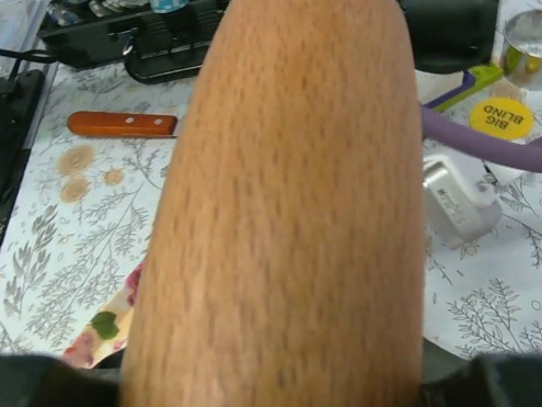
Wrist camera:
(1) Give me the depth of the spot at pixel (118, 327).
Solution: roughly 0.346 meters
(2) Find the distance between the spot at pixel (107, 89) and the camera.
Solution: roughly 0.540 meters
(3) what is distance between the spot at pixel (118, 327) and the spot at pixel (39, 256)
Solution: roughly 0.120 meters
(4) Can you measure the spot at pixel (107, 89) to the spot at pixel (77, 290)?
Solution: roughly 0.253 meters
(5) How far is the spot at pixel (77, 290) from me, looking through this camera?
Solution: roughly 0.384 meters
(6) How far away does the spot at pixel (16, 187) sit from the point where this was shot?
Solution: roughly 0.473 meters
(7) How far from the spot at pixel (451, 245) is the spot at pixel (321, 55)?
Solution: roughly 0.203 meters
